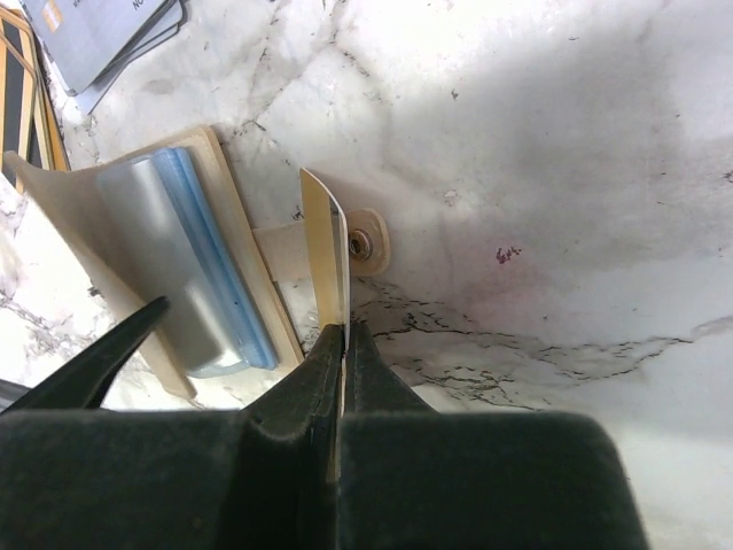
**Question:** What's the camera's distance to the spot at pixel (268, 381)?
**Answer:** That's 210 mm.

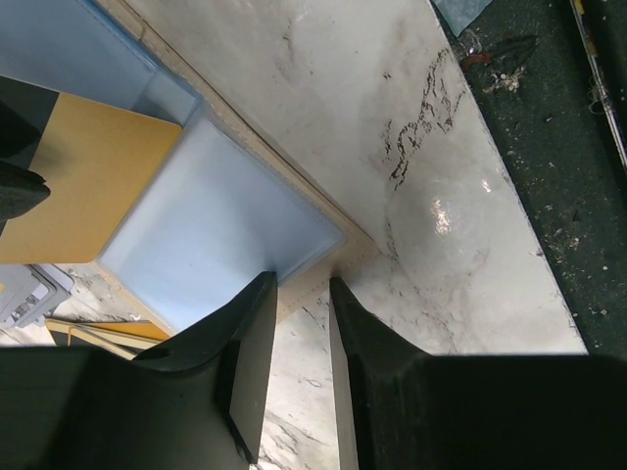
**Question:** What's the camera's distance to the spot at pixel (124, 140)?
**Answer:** That's 115 mm.

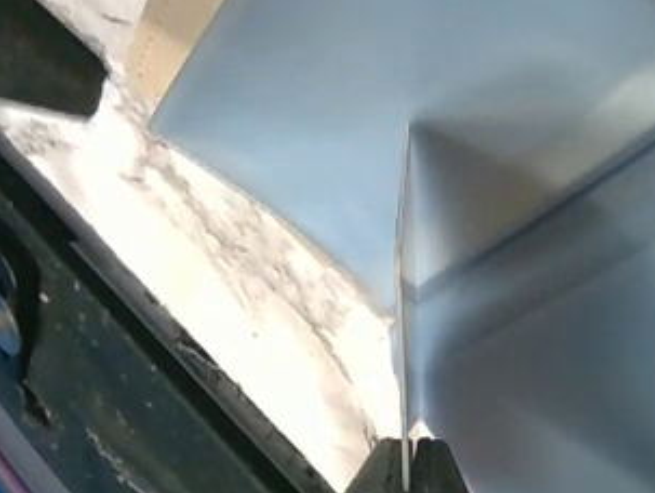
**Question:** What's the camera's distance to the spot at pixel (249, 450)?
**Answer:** That's 274 mm.

